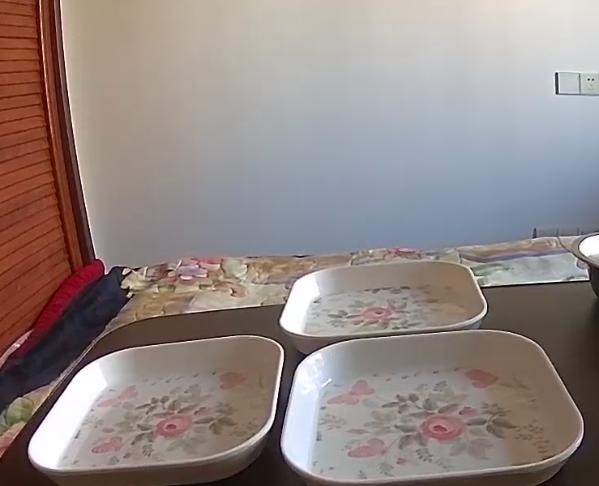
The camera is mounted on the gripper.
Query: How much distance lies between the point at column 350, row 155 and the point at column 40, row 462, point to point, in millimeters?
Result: ~1972 millimeters.
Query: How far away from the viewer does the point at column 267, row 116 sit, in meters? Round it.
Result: ~2.19 meters.
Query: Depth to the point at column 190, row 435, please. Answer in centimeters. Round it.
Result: ~33 centimeters.
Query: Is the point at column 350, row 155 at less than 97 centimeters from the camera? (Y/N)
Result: N.
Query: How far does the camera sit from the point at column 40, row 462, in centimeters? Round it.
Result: ~29 centimeters.
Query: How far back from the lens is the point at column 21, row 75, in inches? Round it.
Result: ~45 inches.
